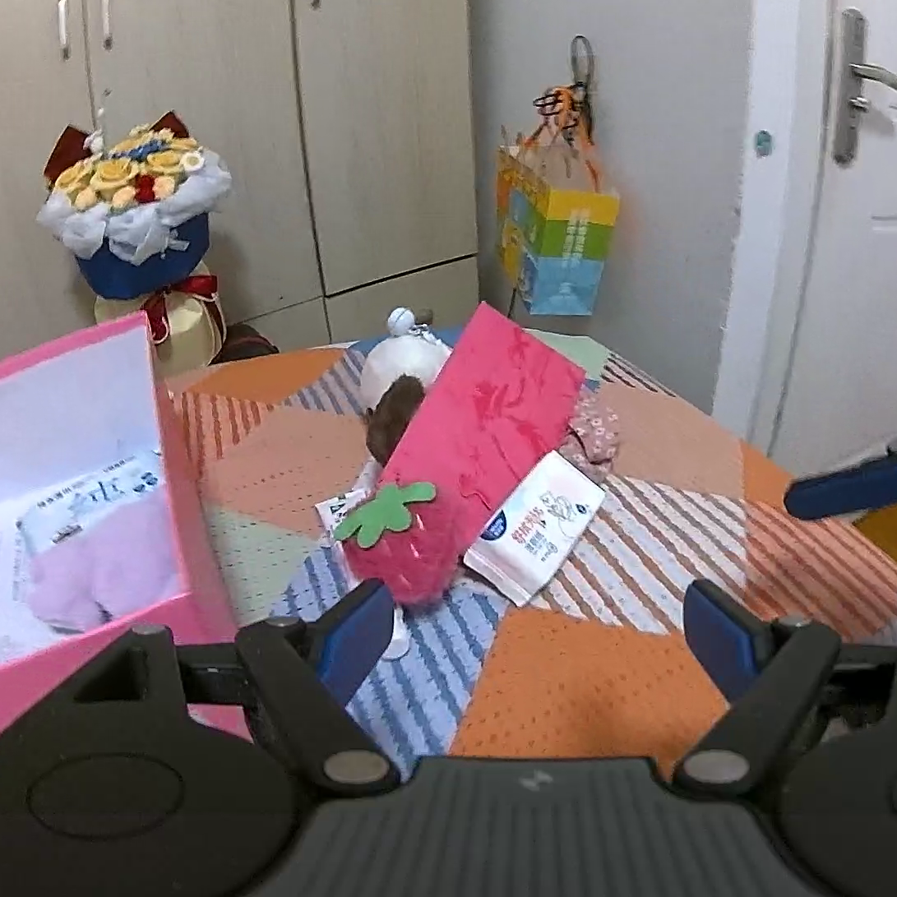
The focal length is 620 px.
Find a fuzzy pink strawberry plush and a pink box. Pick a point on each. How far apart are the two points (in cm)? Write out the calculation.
Fuzzy pink strawberry plush: at (400, 538), depth ≈ 27.0 cm
Pink box: at (48, 416), depth ≈ 33.2 cm
Difference in the image plane ≈ 28.7 cm
Depth difference = 33.2 − 27.0 = 6.2 cm
Straight-line distance = √(difference in the image plane² + depth difference²) = √(28.7² + 6.2²) = 29.4 cm
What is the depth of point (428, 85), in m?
0.99
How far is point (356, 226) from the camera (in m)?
1.05
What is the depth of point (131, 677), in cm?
7.7
